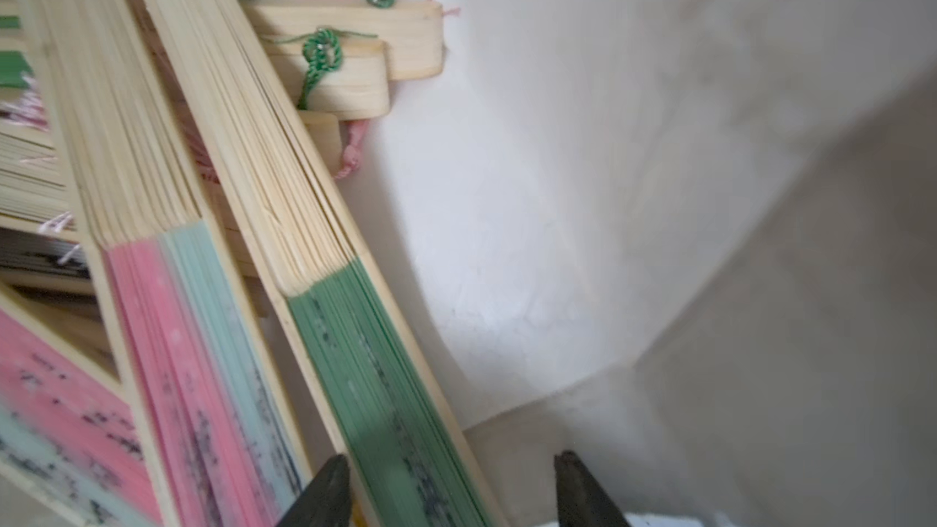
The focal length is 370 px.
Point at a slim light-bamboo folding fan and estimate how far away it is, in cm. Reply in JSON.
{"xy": [201, 39], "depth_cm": 11.9}
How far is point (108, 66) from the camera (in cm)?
11.2
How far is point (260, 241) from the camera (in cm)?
10.5
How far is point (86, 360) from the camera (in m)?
0.116
